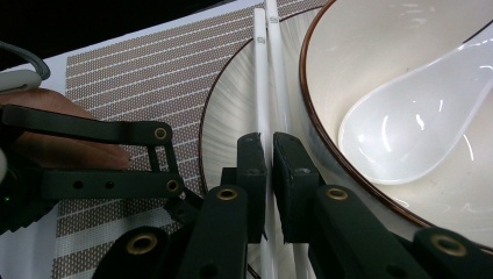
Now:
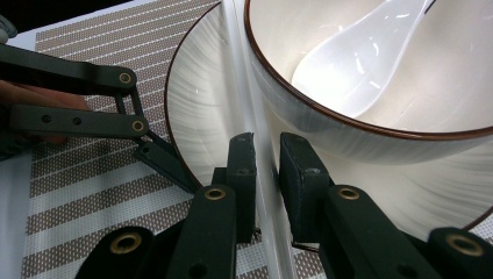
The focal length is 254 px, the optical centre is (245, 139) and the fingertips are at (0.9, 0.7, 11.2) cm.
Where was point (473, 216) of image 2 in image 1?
out of view
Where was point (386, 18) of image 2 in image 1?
[457, 67]
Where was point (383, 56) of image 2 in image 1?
[447, 113]
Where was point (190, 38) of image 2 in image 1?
[225, 76]
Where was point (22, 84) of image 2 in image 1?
[54, 137]
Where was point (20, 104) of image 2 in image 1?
[52, 170]
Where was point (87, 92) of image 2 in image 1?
[122, 143]
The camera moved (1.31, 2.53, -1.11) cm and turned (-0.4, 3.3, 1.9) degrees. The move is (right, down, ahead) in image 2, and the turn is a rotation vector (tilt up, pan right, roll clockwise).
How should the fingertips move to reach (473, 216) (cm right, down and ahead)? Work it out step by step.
Match in image 1: out of view, so can't triangulate
Estimated depth: about 9.8 cm
Right of the camera: about 8.9 cm
Down from the camera: about 3.0 cm
From the fingertips = (right, down, depth) - fingertips = (8.9, 3.0, 9.8) - (0.9, 0.7, 11.2) = (8.0, 2.3, -1.4) cm
Between the fingers? no
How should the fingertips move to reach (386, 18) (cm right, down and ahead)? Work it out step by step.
Match in image 1: (457, 67)
Lens distortion: small
Without the rotation = (457, 67) rotated by (0.4, -3.3, -1.9) degrees = (431, 62)
Disparity in x = 431 - 386 = 45 px
Pixels from centre = 431 - 245 = 186 px
Depth = (focal length * move right - pixels from centre * move ahead) / disparity = (254 * 1.31 - 186 * (-1.11)) / 45 = (332.74 - (-206.46)) / 45 = 539.2 / 45 = 12.0 cm
Right of the camera = (x - centre x) * depth / focal length = (386 - 245) * 12.0 / 254 = 6.7 cm
Down from the camera = (y - centre y) * depth / focal length = (18 - 139) * 12.0 / 254 = -5.7 cm
From the fingertips = (right, down, depth) - fingertips = (6.7, -5.7, 12.0) - (0.9, 0.7, 11.2) = (5.8, -6.4, 0.8) cm
Between the fingers? no
